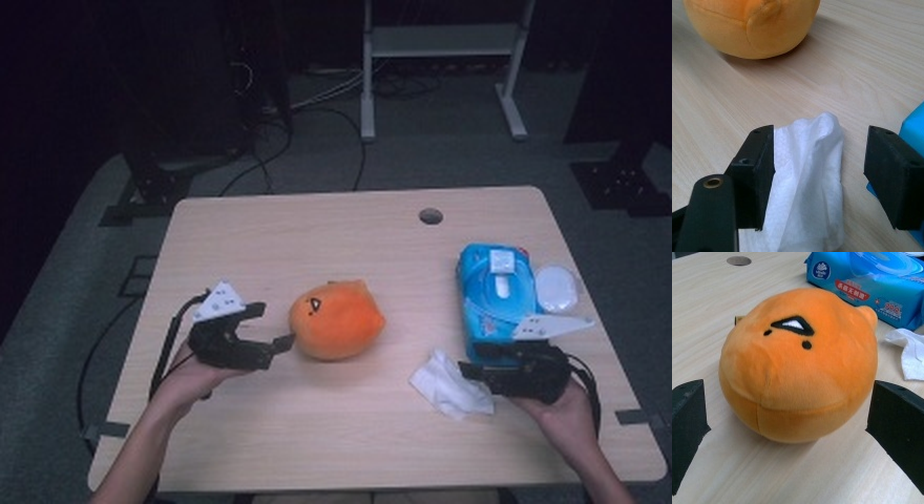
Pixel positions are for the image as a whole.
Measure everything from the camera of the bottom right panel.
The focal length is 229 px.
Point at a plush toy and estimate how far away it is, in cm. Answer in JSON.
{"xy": [799, 362], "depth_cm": 13.5}
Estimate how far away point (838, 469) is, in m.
0.19
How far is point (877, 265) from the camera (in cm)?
33.1
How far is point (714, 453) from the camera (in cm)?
19.5
